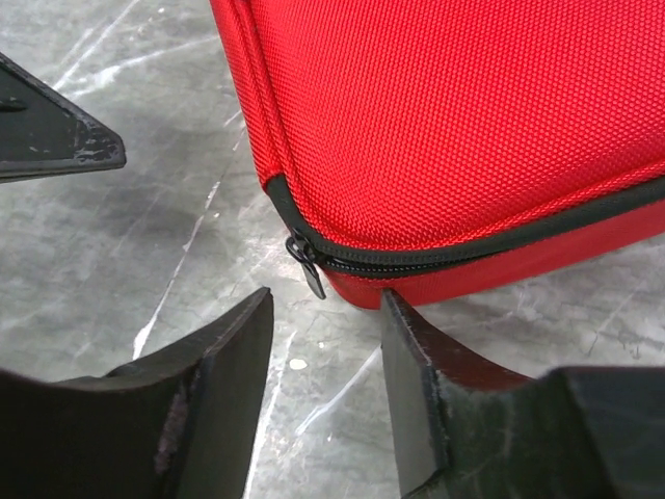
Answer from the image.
Would you say the point at <70, 192> sits under 13 cm away from the camera? Nope
Distance of the point at <297, 252> from the lens (centimetres)? Roughly 13.9 cm.
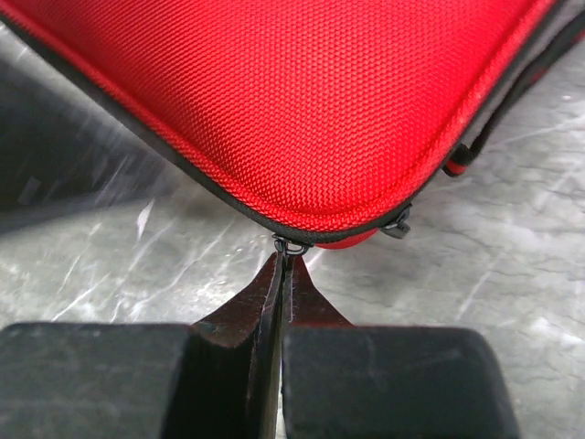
Would you say the point at <302, 179> sits under 6 cm away from the camera? Nope
Distance of the point at <240, 309> from the lens (centimetres)? Roughly 8.8 cm.
